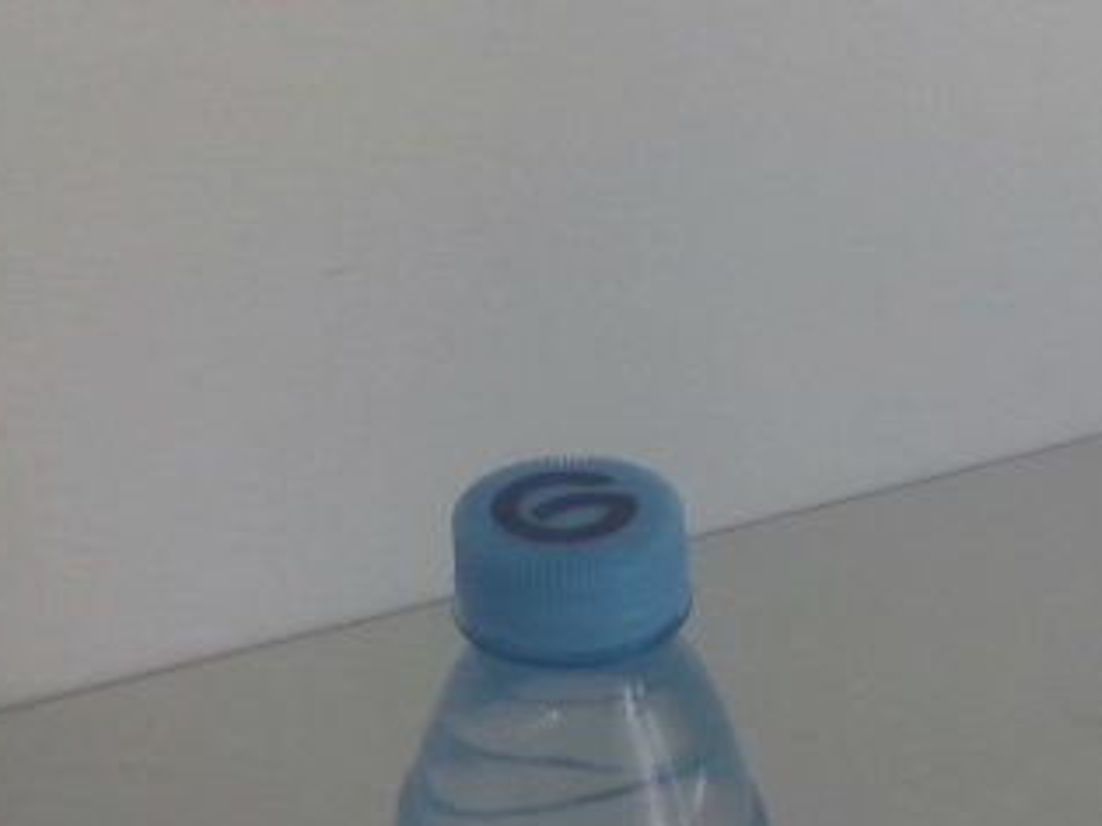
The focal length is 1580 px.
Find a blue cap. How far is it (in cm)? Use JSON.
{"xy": [575, 596], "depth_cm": 21.2}
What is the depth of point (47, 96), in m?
0.38
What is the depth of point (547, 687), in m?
0.22
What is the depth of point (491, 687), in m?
0.22
